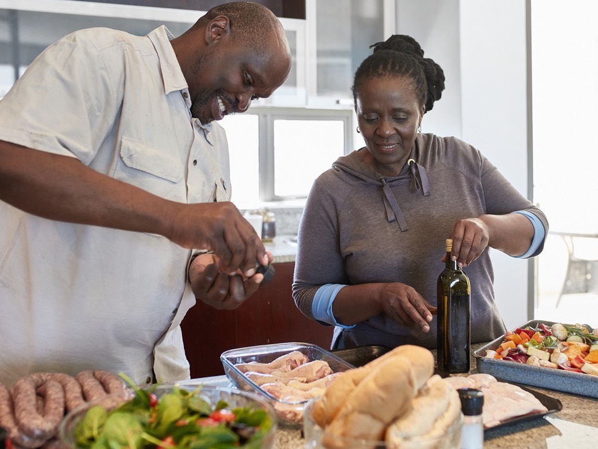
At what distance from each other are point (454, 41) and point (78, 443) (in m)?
2.77

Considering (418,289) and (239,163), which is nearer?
(418,289)

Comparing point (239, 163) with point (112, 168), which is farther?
point (239, 163)

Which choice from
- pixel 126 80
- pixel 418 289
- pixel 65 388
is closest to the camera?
pixel 65 388

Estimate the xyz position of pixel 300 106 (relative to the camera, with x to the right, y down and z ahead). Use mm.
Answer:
(11, -637, 3375)

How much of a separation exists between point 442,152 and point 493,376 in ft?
2.60

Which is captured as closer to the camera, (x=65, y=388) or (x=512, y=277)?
(x=65, y=388)

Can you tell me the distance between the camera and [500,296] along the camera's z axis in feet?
10.4

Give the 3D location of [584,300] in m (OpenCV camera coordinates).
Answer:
(1.69, 0.45, 3.64)

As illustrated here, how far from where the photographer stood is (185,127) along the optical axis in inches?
58.2

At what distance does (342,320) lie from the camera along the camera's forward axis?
173cm

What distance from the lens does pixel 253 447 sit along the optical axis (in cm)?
73

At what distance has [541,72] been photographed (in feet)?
10.9

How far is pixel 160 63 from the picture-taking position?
1.42 m

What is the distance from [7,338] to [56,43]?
2.06 ft

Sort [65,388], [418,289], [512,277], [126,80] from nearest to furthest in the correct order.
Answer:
1. [65,388]
2. [126,80]
3. [418,289]
4. [512,277]

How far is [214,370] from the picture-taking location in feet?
9.85

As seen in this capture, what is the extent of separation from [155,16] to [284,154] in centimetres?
109

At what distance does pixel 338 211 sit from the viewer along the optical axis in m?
1.82

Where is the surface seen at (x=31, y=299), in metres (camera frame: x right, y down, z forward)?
(-0.57, 0.16, 1.34)

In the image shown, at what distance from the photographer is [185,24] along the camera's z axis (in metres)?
3.18

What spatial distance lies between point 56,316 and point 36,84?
486 mm

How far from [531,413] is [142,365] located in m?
0.87
